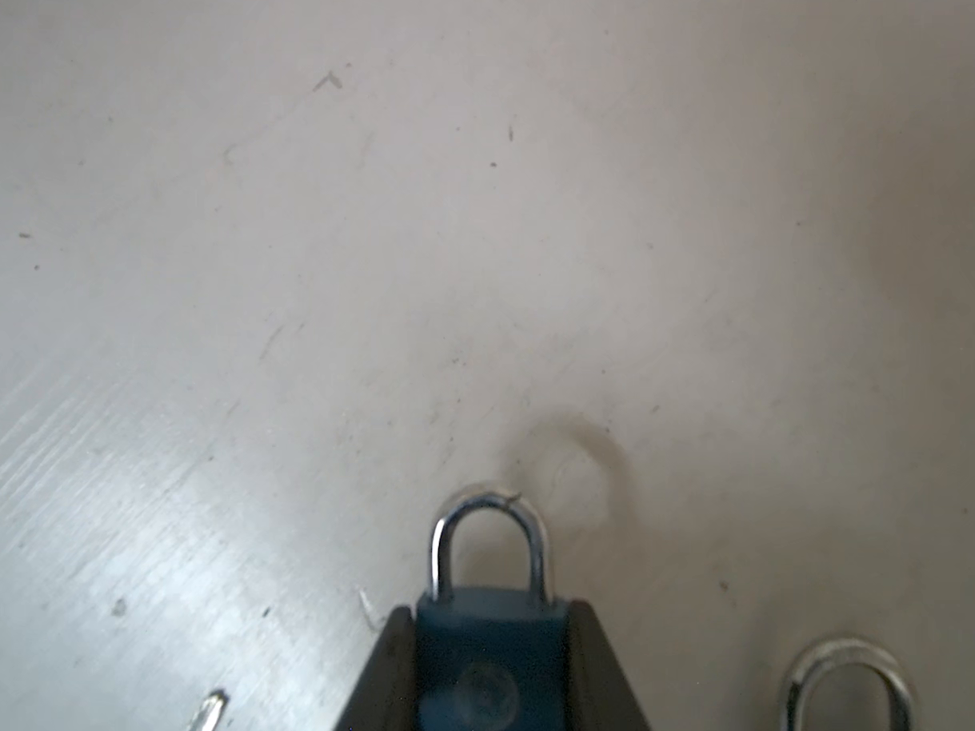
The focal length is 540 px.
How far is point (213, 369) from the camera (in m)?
0.114
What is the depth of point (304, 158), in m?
0.118
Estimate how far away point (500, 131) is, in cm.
11.8
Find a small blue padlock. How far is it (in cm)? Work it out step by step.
Position in the image: (492, 676)
Endpoints: (416, 635), (564, 637)
Size in the image = √((564 - 416)² + (637 - 635)²) = 148 px
Physical size ≈ 2.2 cm
Depth = focal length × physical size / size in the image = 540 × 2.2 / 148 = 8.0 cm
